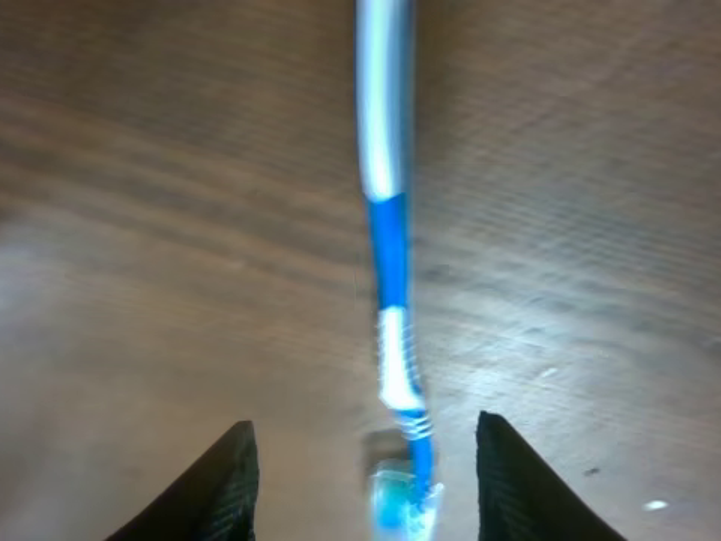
<question>How far is point column 412, row 81 from where the picture was taken? I need it in mm. Digits only.</question>
<answer>112</answer>
<question>Which sits in front relative to the camera, point column 511, row 38 or point column 514, row 250?</question>
<answer>point column 511, row 38</answer>
<question>Looking at this photo, what's the depth of point column 415, row 283? I need it in mm. Digits only.</question>
<answer>139</answer>
<question>Is the camera closer to point column 328, row 42 than to point column 227, row 194? True or false?</question>
<answer>True.</answer>
<question>Not the pixel distance, the real one: how far is point column 328, row 42 from point column 412, row 81? I need it in mm. Digits only.</question>
<answer>21</answer>
<question>Find the depth of point column 418, row 101. I need it in mm. Digits only.</question>
<answer>114</answer>
